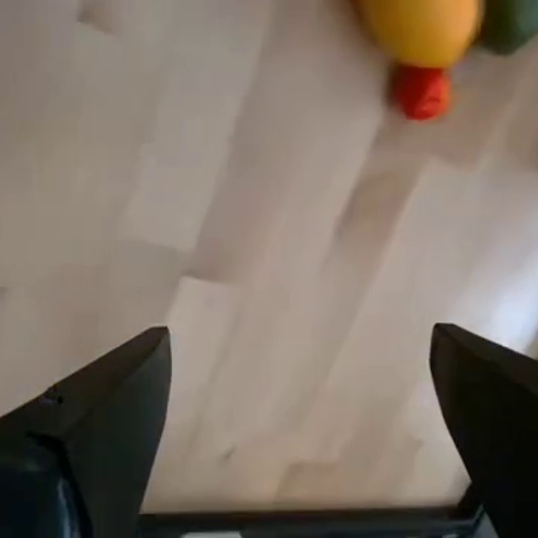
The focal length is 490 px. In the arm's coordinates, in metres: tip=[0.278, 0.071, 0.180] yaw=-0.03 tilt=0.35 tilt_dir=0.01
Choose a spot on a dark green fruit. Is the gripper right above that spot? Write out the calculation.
Dark green fruit: pixel (514, 24)
Where the gripper would land: (155, 195)
Offset right in the picture ≈ 0.204 m
Offset up in the picture ≈ 0.093 m
Picture right, in the arm's axes = (cos(yaw), sin(yaw)) = (cos(-0.03), sin(-0.03)) = (1.000, -0.030)
Picture up, in the arm's axes = (-sin(yaw), cos(yaw)) = (0.030, 1.000)
Move = offset right × picture right + offset up × picture up = 0.204 × (1.000, -0.030) + 0.093 × (0.030, 1.000) = (0.207, 0.087) m
New position = tip + move = (0.278, 0.071) + (0.207, 0.087) = (0.485, 0.158) m
Distance to move = √(0.207² + 0.087²) = 0.225 m
Lined up (within 0.02 m)? 0.225 ≥ 0.02, so no
